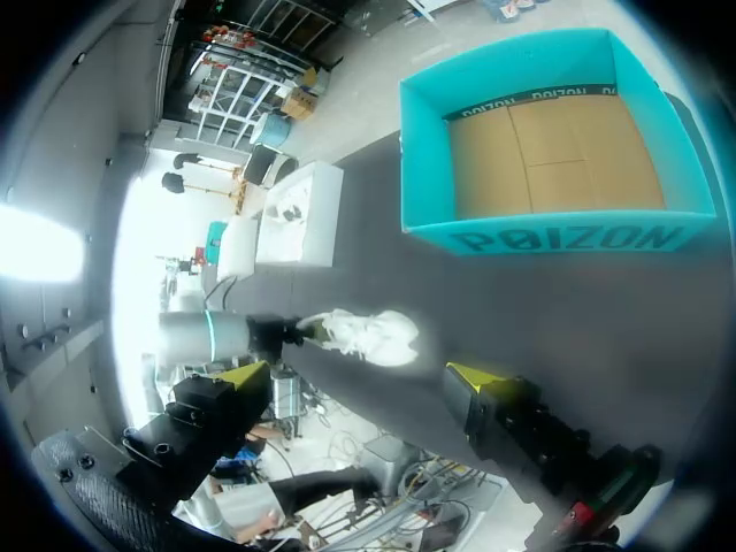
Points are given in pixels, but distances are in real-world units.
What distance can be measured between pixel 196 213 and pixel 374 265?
444.2cm

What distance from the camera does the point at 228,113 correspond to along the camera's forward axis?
9.091ft

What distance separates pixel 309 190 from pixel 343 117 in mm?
2101

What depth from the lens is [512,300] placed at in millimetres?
316

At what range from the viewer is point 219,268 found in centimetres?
133.9

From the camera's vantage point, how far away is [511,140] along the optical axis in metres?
0.311

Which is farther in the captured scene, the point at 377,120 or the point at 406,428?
the point at 377,120

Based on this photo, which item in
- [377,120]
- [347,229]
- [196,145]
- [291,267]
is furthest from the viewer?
[196,145]

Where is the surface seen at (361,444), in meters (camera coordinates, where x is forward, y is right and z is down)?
(1.534, 0.008, 1.270)

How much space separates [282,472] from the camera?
2594mm

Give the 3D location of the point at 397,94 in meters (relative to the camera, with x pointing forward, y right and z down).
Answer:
(1.608, 0.310, -1.537)

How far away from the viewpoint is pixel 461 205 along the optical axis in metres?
0.387

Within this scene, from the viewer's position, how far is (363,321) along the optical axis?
43.8cm

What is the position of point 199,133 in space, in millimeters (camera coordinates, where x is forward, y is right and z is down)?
(3224, -3026, -2695)

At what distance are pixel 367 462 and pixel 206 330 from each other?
47.28 inches

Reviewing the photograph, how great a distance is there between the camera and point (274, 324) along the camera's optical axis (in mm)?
472

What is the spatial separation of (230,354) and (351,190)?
502 mm

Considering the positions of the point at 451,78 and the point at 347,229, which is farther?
the point at 347,229

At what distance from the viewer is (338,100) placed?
228.3 centimetres

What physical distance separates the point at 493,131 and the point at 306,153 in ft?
9.071

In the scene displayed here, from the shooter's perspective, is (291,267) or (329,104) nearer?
(291,267)

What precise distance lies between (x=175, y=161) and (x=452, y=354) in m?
5.034

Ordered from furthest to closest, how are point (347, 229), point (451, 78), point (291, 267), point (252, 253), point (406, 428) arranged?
point (252, 253) → point (291, 267) → point (347, 229) → point (406, 428) → point (451, 78)
